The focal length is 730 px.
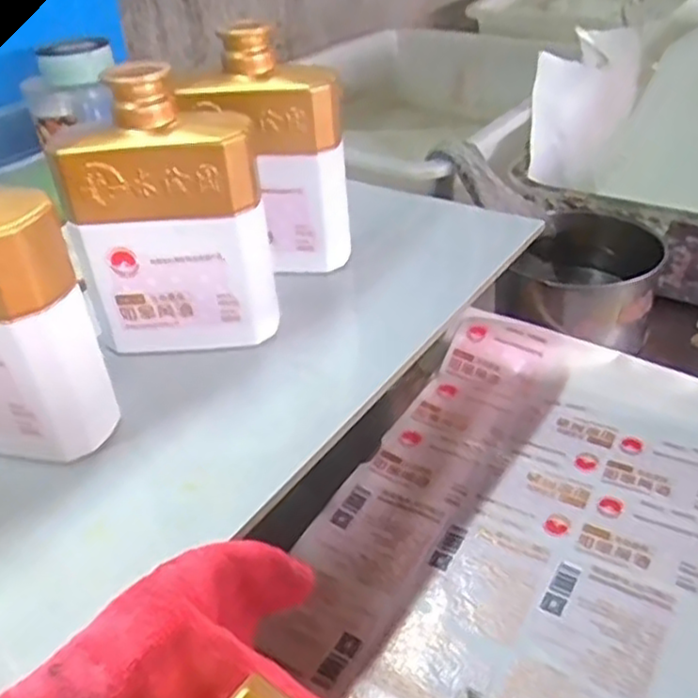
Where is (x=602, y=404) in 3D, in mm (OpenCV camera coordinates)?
(196, 43, 564)

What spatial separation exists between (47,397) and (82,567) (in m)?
0.084

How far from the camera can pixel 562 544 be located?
0.466m

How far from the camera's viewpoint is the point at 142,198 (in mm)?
406

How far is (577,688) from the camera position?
1.282ft

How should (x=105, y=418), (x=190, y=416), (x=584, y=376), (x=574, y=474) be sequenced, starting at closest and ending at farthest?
1. (x=105, y=418)
2. (x=190, y=416)
3. (x=574, y=474)
4. (x=584, y=376)

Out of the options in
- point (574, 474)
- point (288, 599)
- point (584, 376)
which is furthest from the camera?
point (584, 376)

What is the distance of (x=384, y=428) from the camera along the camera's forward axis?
563 mm

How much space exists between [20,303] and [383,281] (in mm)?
301

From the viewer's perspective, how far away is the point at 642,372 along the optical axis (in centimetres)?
58.3

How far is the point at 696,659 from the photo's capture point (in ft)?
1.295

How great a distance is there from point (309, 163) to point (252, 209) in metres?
0.084

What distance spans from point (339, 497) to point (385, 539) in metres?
0.050

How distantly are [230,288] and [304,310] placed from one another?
8.4 centimetres

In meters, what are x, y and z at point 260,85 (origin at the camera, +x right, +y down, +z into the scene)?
(-0.058, -0.171, 0.474)

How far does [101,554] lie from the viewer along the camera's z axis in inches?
13.84

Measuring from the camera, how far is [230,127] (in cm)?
41.2

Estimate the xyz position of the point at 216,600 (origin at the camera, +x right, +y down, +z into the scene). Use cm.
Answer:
(-5.6, 10.6, 30.9)

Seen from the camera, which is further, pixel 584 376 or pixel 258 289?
pixel 584 376

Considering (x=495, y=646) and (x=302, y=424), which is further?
(x=302, y=424)

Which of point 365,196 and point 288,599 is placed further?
point 365,196

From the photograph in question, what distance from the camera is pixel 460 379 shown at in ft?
2.014

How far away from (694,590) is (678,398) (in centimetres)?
17.4
